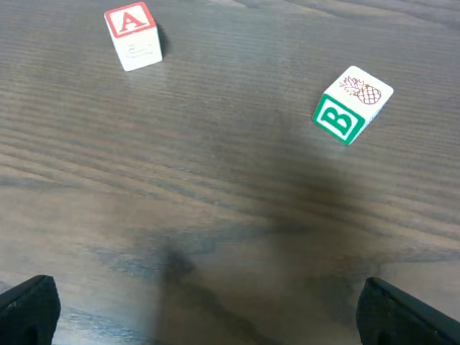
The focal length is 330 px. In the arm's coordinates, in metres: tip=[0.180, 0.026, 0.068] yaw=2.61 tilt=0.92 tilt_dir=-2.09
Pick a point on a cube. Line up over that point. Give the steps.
Cube: at (358, 93)
Spot straight below the gripper: (205, 315)
Error right in the image ≈ 0.090 m
Error up in the image ≈ 0.119 m
Image right, in the arm's axes = (cos(yaw), sin(yaw)) = (cos(2.61), sin(2.61)) = (-0.862, 0.507)
Image up, in the arm's axes = (-sin(yaw), cos(yaw)) = (-0.507, -0.862)
Move = error right × image right + error up × image up = 0.090 × (-0.862, 0.507) + 0.119 × (-0.507, -0.862) = (-0.138, -0.057) m
Goal = tip + move = (0.180, 0.026) + (-0.138, -0.057) = (0.042, -0.031) m
Distance to move = √((-0.138)² + (-0.057)²) = 0.149 m
Lined up before moving (within 0.02 m)? 0.149 ≥ 0.02, so no
